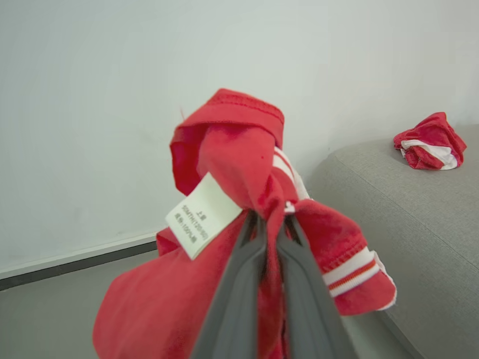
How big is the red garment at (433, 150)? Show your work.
Physical size: about 11.2 cm
Edges: (418, 125), (444, 169)
Size in the image = sqrt((444 - 418)^2 + (169 - 125)^2) = 51 px
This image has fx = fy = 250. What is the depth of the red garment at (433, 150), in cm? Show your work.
Depth = focal length * physical size / size in the image = 250 * 11.2 / 51 = 54.9 cm
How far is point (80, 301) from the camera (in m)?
0.584
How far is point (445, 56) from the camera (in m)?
0.816
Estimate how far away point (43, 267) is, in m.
0.598
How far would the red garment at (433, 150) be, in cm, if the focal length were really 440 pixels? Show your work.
Depth = focal length * physical size / size in the image = 440 * 11.2 / 51 = 96.6 cm
